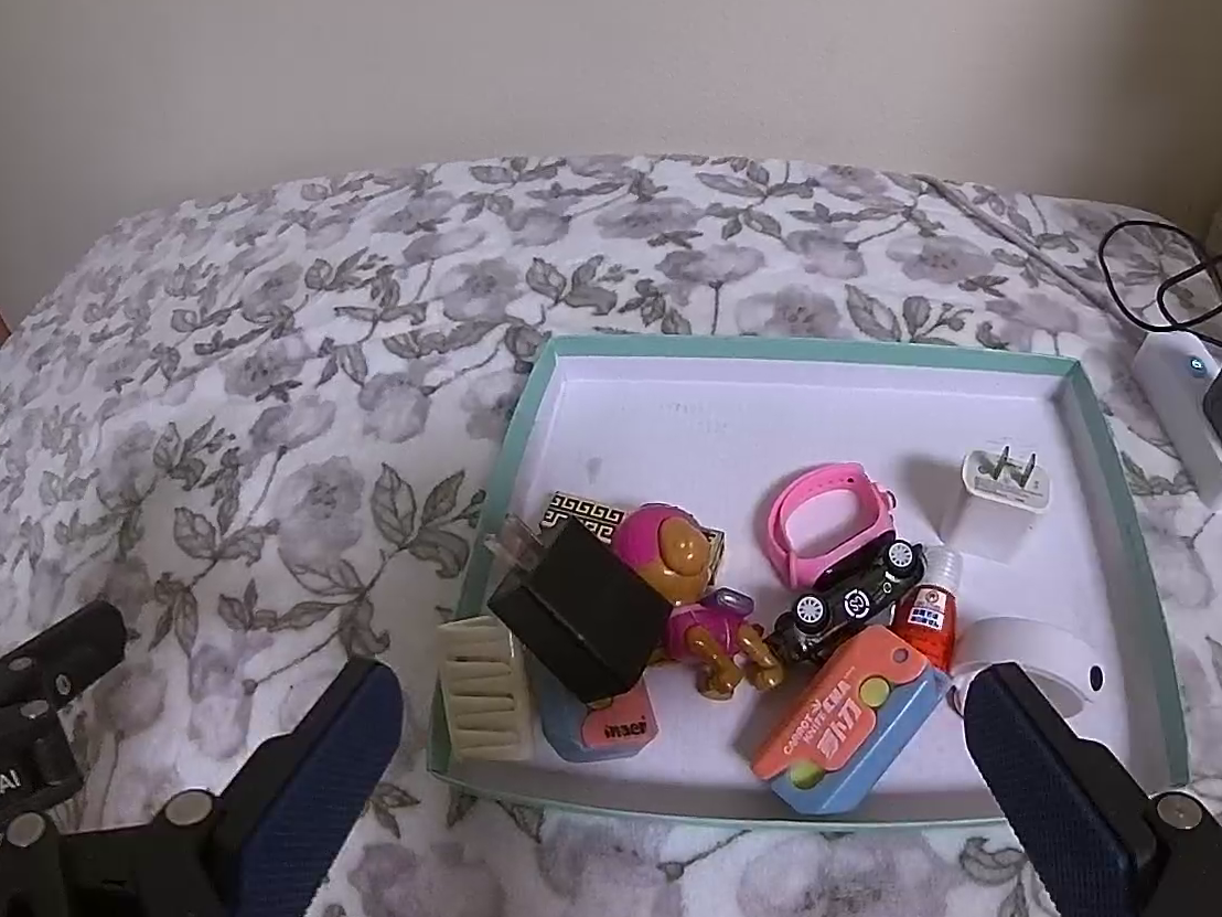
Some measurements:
**What width must the gripper clear to close on the black box at x=583, y=621 in cm? A rough figure will do.**
around 5 centimetres

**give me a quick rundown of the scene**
A shallow box lid with a teal rim holds a loose pile of small items, including a pink wristband, a toy car, a pink and orange figurine, a black box and a white charger with its prongs up. Two dark gripper fingers come in from the bottom of the frame. There's a plain wall behind, and a black cable and a white device off to the right.

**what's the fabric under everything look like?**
White with a grey and mauve floral print

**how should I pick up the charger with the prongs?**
Grip it by the sides of its white body and keep the jaws off the metal prongs.

**nearer the camera? the black box at x=583, y=621 or the black toy car at x=854, y=599**
the black box

